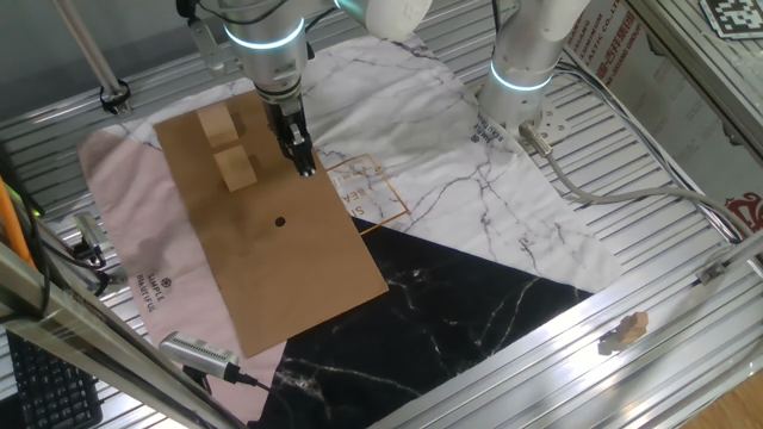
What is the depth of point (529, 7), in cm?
92.5
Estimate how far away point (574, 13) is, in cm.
92.8
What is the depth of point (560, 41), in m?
0.988
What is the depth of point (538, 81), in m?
1.067
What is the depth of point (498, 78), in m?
1.092
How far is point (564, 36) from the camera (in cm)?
98.3
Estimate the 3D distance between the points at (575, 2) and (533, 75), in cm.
17.0
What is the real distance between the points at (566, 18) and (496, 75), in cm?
19.5
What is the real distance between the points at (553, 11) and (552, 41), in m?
0.086
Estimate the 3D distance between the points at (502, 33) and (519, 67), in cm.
7.0
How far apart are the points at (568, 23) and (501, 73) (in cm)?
16.5
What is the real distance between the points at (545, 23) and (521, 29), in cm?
5.6
